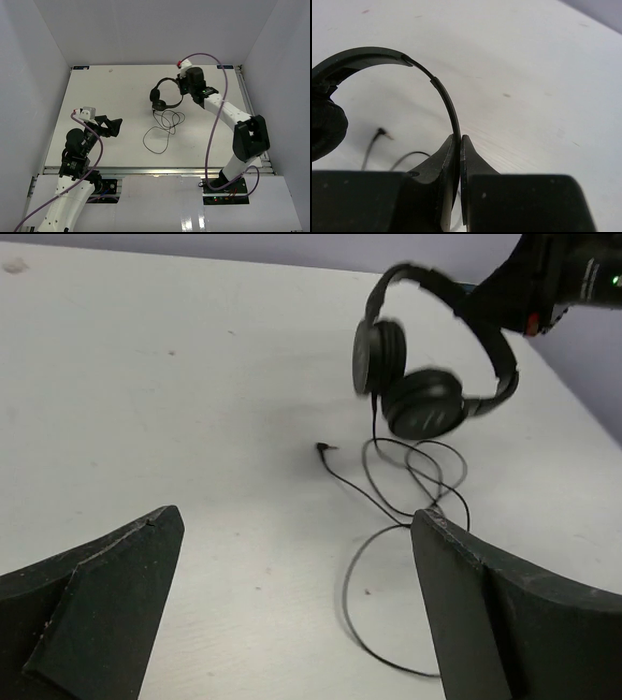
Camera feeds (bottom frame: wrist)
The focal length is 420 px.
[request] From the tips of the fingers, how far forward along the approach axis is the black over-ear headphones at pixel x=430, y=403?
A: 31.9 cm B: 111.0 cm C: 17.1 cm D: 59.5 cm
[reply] C: 17.1 cm
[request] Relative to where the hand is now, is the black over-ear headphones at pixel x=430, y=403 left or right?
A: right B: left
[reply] A: right
